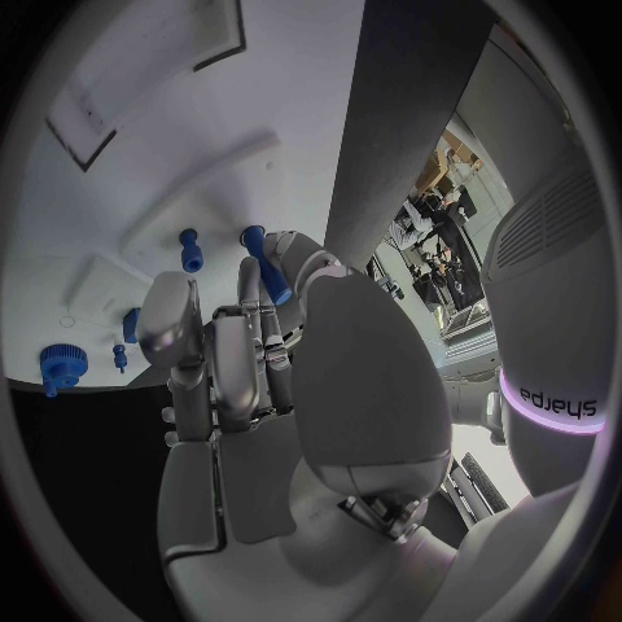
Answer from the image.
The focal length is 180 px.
Kindly provide the distance between point (412, 241) and point (249, 198).
[a] 259 cm [b] 456 cm [c] 148 cm [d] 84 cm
Answer: a
Kindly provide the distance between point (169, 171) and point (371, 172).
[a] 18 cm [b] 11 cm [c] 30 cm [d] 51 cm
Answer: a
Kindly provide the distance between point (430, 275) and point (447, 228).
[a] 72 cm [b] 101 cm
Answer: a
i need the depth for point (249, 198)
[a] 5 cm [b] 10 cm
Answer: b
depth of point (337, 252)
[a] 29 cm [b] 14 cm
Answer: a
Can you tell how far point (430, 275) is from the camera?
[a] 35 cm [b] 123 cm [c] 65 cm [d] 231 cm
Answer: d
Is point (412, 241) farther from the camera than point (371, 172), or is it the other way around?
[a] point (371, 172) [b] point (412, 241)
Answer: b
